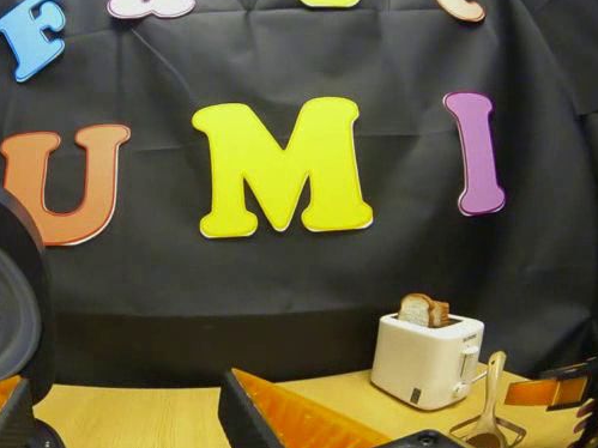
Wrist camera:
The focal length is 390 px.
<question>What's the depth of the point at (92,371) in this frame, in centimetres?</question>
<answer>61.5 centimetres</answer>
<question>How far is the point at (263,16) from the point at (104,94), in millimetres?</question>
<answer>402 millimetres</answer>
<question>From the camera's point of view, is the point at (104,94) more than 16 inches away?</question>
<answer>Yes</answer>
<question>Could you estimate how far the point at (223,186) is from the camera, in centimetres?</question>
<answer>68.1 centimetres</answer>
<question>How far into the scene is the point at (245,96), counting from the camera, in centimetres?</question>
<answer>69.2 centimetres</answer>
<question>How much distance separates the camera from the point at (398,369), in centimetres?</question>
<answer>59.2 centimetres</answer>
